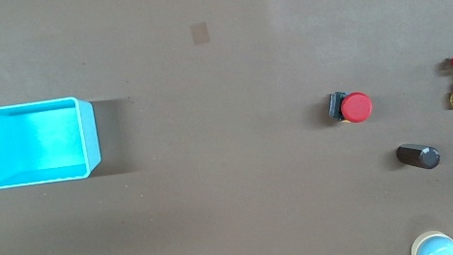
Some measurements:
<question>will need to grip the red button, how wide is it
(A) 40 millimetres
(B) 27 millimetres</question>
<answer>(A) 40 millimetres</answer>
<question>Which of these two is further from the camera: the blue bin, the red button?
(A) the red button
(B) the blue bin</question>
<answer>(B) the blue bin</answer>
